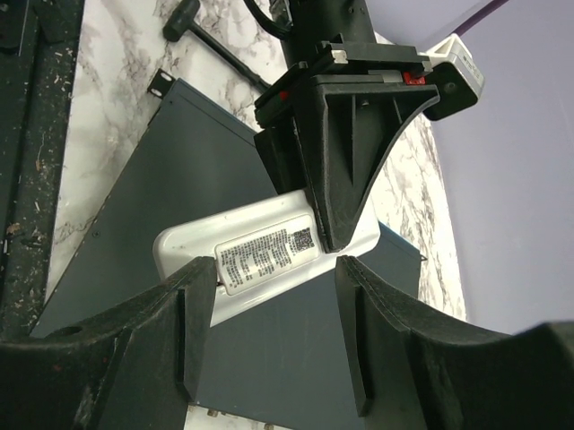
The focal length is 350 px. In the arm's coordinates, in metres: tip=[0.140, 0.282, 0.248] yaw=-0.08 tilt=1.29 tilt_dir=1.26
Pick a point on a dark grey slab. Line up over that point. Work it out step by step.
Dark grey slab: pixel (275, 369)
Going straight down, the gripper lands at: (250, 270)
Gap right in the picture ≈ 0.141 m
Gap up in the picture ≈ -0.060 m
Picture right, in the arm's axes = (cos(yaw), sin(yaw)) = (cos(-0.08), sin(-0.08)) = (0.997, -0.080)
Picture up, in the arm's axes = (-sin(yaw), cos(yaw)) = (0.080, 0.997)
Move = gap right · picture right + gap up · picture up = 0.141 · (0.997, -0.080) + (-0.060) · (0.080, 0.997) = (0.136, -0.071) m
Goal = tip + move = (0.140, 0.282) + (0.136, -0.071) = (0.276, 0.211) m
Distance to move = √(0.136² + (-0.071)²) = 0.153 m
Lined up already (within 0.02 m)? 0.153 ≥ 0.02, so no
